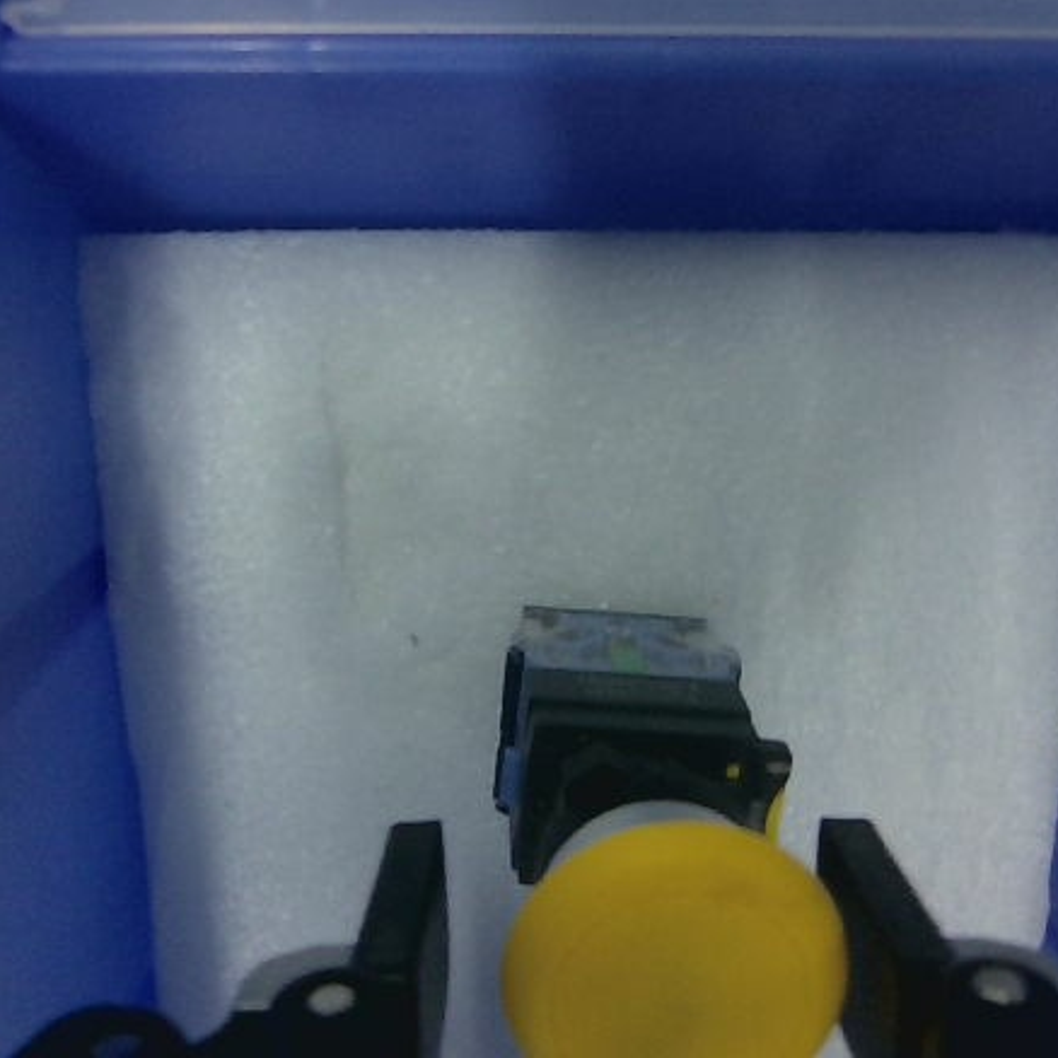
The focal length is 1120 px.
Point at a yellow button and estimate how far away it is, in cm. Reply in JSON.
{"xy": [682, 938], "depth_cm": 11.9}
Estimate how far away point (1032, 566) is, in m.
0.198
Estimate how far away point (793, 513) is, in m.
0.193
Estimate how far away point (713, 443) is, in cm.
19.0
